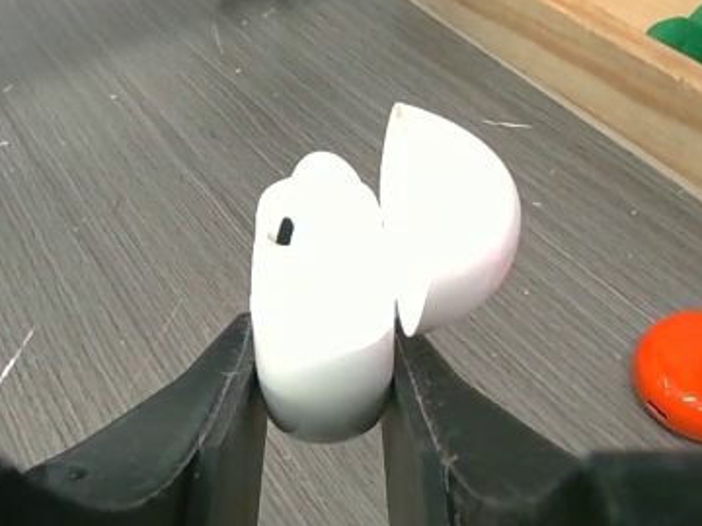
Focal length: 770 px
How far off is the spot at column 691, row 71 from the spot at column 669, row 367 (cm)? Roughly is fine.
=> 14
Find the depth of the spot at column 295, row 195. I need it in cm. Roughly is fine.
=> 12
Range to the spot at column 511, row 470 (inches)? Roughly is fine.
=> 3
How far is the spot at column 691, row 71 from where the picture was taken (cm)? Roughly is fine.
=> 33
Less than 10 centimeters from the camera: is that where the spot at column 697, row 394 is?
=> no
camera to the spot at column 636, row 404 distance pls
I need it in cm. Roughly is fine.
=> 28
